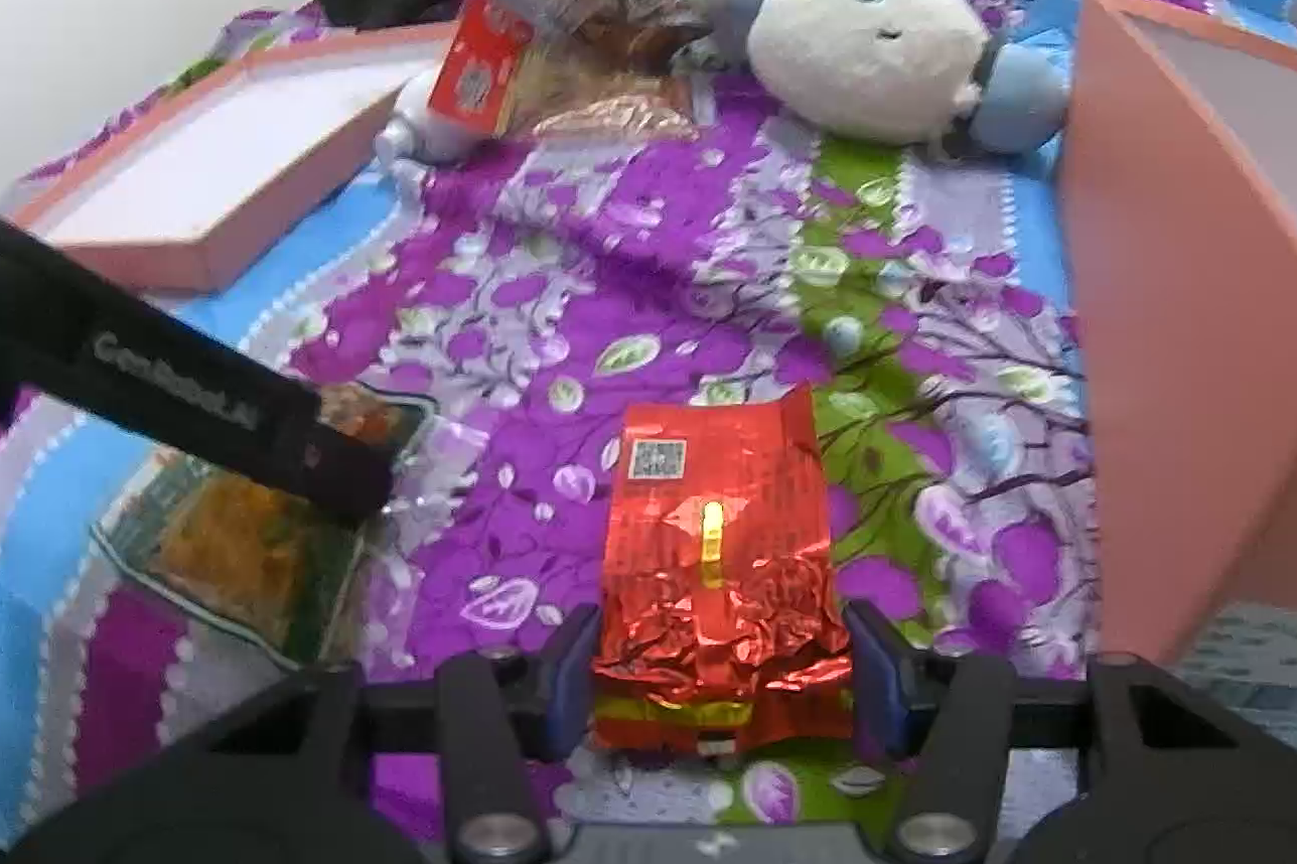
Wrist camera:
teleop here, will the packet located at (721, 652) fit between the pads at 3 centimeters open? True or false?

False.

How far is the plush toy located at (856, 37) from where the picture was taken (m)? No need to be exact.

0.34 meters.

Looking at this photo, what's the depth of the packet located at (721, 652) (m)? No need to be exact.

0.14 meters.

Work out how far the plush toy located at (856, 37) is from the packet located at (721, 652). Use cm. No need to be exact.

32 centimeters.

